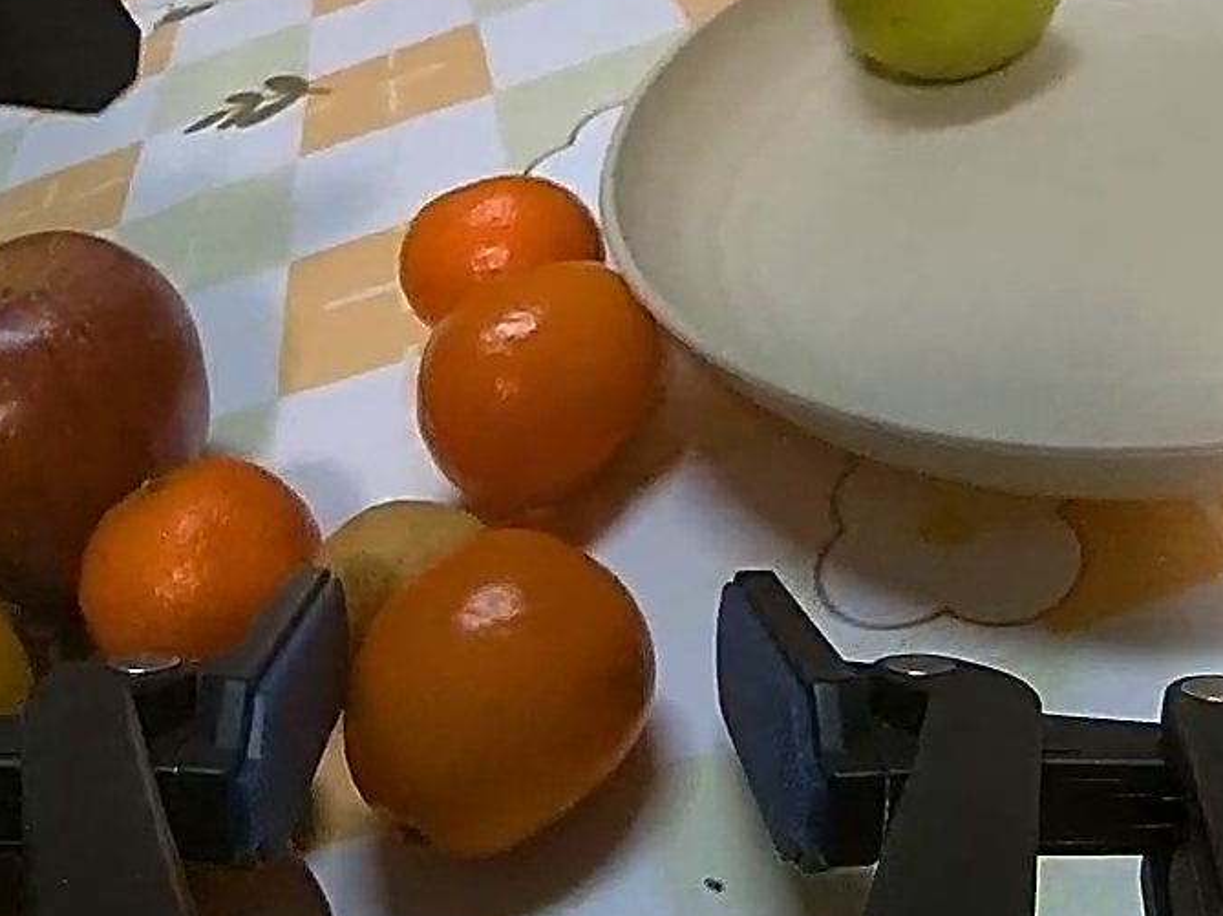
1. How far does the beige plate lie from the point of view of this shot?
About 21.0 centimetres
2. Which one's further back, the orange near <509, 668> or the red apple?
The red apple
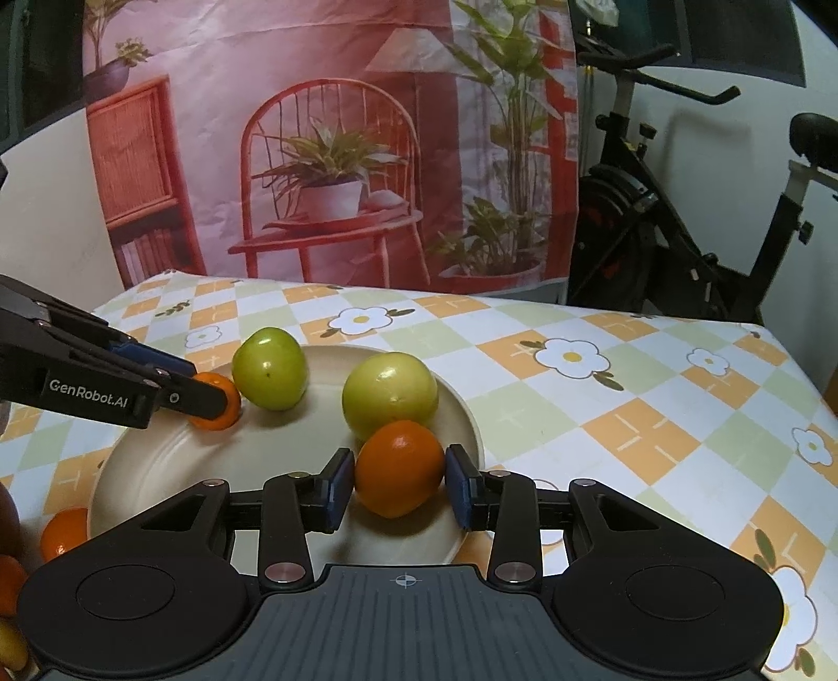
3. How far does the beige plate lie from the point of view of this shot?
About 19.5 centimetres
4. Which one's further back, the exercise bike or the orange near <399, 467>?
The exercise bike
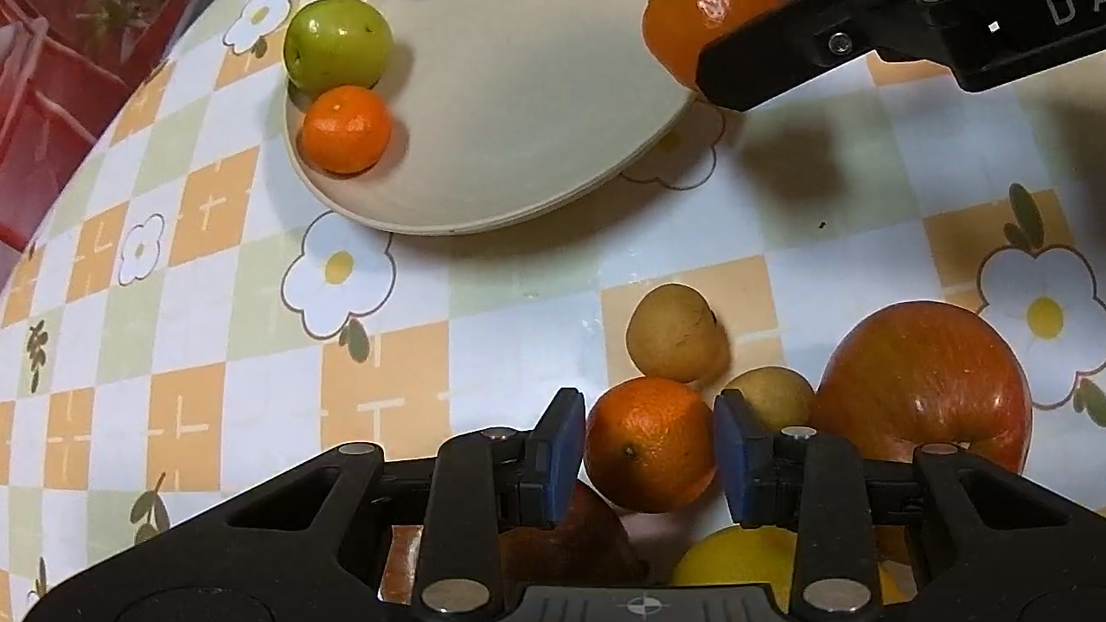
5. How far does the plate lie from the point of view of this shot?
About 25.0 centimetres
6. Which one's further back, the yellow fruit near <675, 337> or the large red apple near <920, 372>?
The yellow fruit
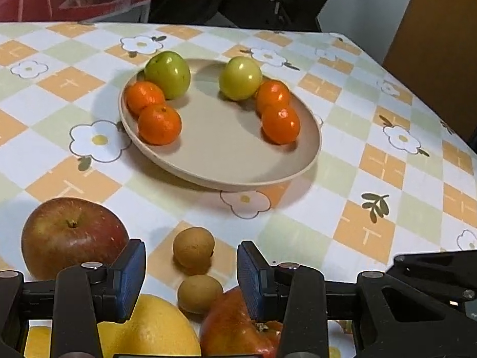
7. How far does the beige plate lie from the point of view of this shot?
About 35.0 centimetres
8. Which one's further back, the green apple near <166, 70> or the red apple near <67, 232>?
The green apple
